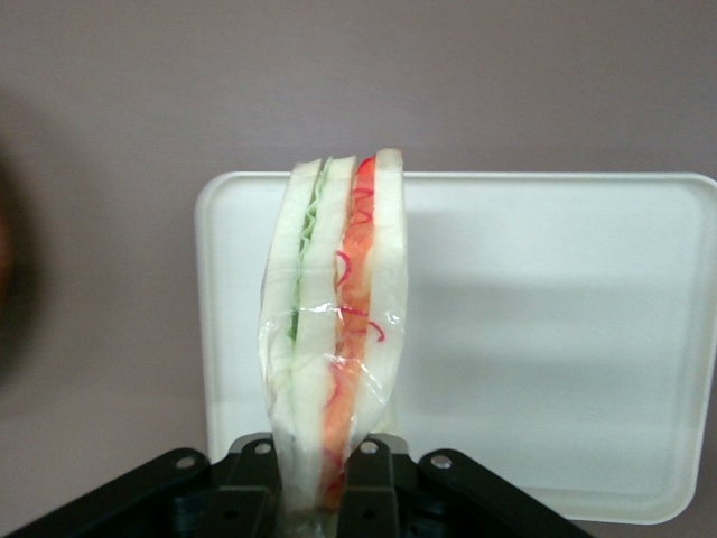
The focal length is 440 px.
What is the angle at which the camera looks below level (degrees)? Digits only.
80

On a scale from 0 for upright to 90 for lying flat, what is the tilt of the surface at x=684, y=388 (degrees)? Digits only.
90

